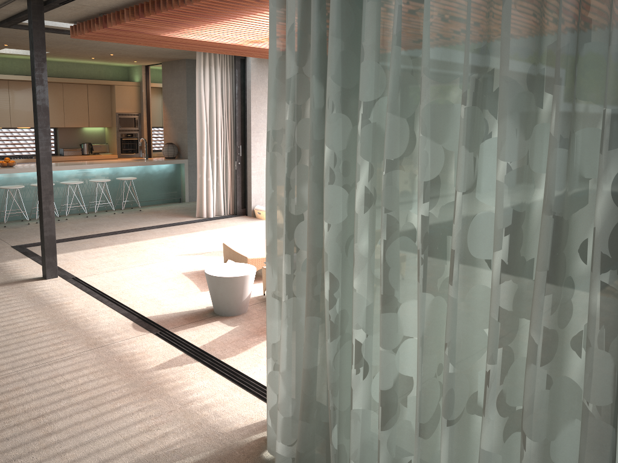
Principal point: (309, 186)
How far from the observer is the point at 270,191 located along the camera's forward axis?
2595 mm

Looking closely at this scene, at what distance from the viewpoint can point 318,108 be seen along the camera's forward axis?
2326 millimetres

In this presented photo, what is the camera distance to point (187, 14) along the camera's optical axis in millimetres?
5176

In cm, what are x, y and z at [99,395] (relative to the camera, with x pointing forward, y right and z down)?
(339, -133, 133)

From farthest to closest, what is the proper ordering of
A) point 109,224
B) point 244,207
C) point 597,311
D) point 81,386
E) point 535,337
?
point 244,207
point 109,224
point 81,386
point 535,337
point 597,311

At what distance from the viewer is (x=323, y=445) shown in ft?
8.58

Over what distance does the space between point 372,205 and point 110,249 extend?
5869 mm

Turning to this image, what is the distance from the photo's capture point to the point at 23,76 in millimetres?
10674

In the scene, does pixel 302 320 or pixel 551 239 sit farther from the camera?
pixel 302 320

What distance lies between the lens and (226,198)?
9757mm

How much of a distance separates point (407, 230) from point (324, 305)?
588mm

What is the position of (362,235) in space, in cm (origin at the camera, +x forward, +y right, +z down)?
(220, 22, 20)

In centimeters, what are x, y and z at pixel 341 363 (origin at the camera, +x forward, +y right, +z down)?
(237, 14, 79)

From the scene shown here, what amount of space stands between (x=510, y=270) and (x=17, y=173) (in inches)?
363

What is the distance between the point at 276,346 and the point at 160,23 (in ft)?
13.7

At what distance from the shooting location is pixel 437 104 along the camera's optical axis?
192cm

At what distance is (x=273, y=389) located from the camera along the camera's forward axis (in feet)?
8.98

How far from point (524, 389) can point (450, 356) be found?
267 mm

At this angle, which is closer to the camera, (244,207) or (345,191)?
(345,191)

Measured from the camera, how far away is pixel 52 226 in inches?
228

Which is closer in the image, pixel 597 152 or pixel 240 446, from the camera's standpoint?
pixel 597 152

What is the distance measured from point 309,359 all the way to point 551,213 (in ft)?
4.45

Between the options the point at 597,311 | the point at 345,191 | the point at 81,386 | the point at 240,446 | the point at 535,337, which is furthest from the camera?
the point at 81,386
